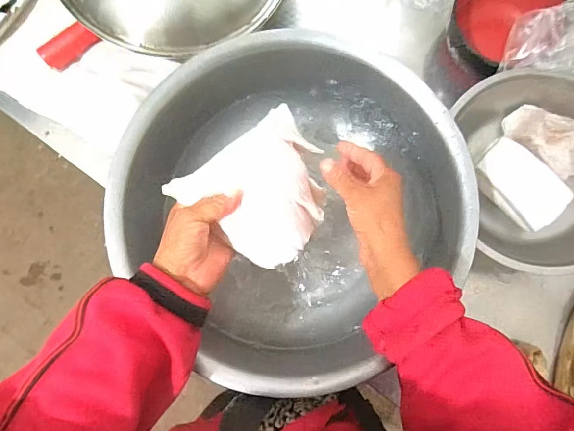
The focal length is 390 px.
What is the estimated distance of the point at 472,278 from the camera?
51.2 cm

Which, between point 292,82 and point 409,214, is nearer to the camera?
point 409,214

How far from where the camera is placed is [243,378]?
1.284 feet

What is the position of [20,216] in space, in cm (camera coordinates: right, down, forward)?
(-93.0, 0.3, 141.0)

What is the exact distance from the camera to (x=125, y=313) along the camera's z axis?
1.071ft

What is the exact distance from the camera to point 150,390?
34.7 centimetres

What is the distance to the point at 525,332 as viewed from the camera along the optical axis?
503 mm

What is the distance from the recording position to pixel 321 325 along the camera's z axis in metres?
0.48

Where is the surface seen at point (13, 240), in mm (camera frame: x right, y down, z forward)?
(-943, 86, 1394)

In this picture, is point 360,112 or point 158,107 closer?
point 158,107

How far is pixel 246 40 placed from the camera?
0.46 m

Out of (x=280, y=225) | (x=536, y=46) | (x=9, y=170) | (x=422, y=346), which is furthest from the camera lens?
(x=9, y=170)

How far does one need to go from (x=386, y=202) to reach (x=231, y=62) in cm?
26.2

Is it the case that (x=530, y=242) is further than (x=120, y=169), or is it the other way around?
(x=530, y=242)

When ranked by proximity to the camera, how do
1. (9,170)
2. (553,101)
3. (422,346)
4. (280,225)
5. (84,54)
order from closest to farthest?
(422,346) < (280,225) < (553,101) < (84,54) < (9,170)

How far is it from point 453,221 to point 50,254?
140.9cm

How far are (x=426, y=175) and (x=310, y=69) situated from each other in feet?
0.68

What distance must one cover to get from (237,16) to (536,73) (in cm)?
39.9

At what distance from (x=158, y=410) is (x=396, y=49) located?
60.2cm

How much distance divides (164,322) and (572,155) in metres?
0.51

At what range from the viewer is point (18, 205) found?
1.41 m

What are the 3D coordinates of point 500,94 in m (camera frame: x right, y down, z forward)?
(0.277, -0.156, 0.492)

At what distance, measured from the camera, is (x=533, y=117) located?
495mm
